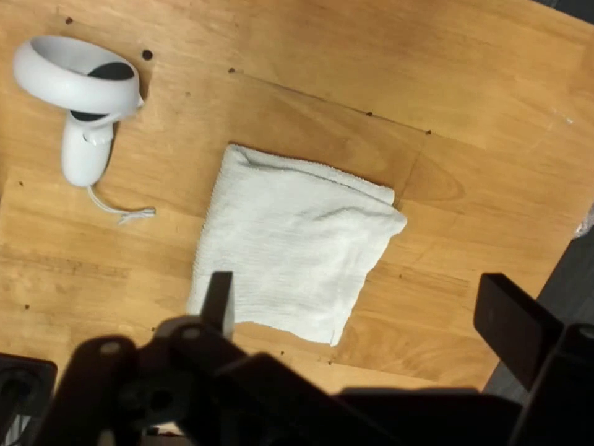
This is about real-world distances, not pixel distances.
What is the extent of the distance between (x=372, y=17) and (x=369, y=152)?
12.9 centimetres

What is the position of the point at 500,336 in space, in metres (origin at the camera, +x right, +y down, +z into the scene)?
(0.064, 0.036, 0.147)

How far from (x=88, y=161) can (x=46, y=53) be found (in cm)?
9.6

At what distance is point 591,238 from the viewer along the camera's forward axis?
174.5cm

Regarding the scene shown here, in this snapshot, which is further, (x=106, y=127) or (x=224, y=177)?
(x=224, y=177)

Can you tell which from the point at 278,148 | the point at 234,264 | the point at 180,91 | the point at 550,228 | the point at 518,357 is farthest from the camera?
the point at 550,228

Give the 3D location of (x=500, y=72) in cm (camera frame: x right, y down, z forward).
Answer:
(20.5, -15.2, 47.2)

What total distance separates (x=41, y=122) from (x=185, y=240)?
0.180 m

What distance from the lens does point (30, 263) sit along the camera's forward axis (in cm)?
47.0

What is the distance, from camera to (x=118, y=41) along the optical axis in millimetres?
401

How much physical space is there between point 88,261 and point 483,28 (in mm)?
467

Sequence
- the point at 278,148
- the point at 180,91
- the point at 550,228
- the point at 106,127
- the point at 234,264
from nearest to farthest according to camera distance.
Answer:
the point at 106,127 → the point at 180,91 → the point at 278,148 → the point at 234,264 → the point at 550,228

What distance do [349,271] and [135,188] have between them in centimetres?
25.0

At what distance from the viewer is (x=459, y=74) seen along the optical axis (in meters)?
0.466

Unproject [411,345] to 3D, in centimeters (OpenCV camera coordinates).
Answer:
(14.8, 16.0, 60.0)

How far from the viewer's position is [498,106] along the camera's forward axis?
0.486m

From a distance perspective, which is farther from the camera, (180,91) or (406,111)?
(406,111)

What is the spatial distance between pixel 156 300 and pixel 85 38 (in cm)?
28.1

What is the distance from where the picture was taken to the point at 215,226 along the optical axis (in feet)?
1.545

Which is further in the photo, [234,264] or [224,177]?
[234,264]

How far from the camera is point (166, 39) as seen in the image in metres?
0.407

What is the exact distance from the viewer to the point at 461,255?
555 millimetres

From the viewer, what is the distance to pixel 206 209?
47.9 cm
